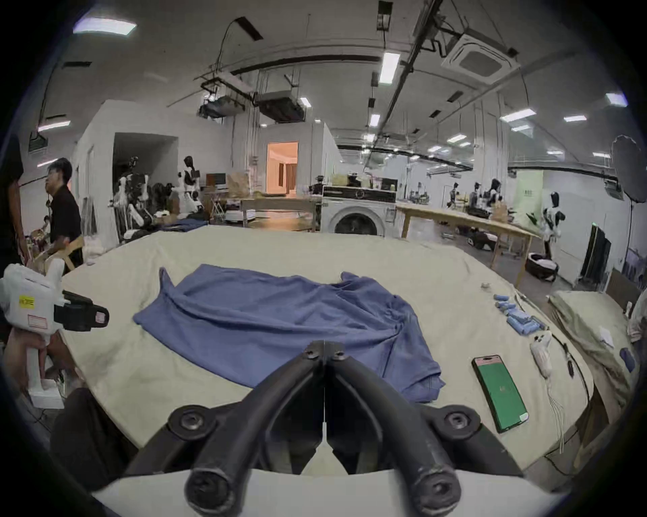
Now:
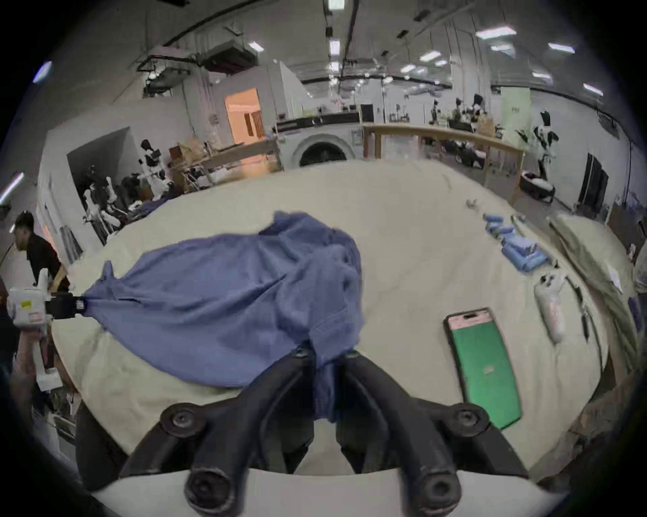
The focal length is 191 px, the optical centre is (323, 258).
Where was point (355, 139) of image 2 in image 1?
[388, 217]
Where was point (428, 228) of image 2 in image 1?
[455, 302]
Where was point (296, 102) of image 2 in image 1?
[329, 165]
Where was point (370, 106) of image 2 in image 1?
[395, 181]
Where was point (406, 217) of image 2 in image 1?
[440, 293]
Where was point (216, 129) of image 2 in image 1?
[252, 170]
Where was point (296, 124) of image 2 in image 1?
[341, 192]
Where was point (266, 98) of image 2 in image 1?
[304, 154]
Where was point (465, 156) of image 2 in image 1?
[477, 238]
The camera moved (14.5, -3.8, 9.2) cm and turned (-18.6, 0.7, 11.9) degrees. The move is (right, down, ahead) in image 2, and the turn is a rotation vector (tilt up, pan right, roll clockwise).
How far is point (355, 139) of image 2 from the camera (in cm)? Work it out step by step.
Same point in image 1: (388, 217)
Lens distortion: too large to triangulate
Depth by eye ≈ 113.1 cm
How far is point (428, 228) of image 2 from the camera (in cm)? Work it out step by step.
Same point in image 1: (455, 302)
Lens distortion: too large to triangulate
Depth by eye ≈ 35.7 cm
